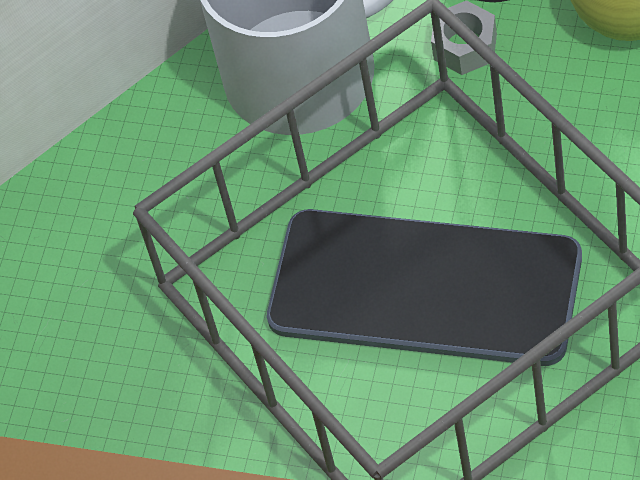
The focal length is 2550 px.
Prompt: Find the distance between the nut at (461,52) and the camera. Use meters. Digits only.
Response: 1.34

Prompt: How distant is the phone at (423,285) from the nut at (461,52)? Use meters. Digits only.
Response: 0.14

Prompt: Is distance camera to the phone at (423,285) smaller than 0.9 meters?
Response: No.

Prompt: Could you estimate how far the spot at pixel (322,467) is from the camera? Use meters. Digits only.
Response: 1.23

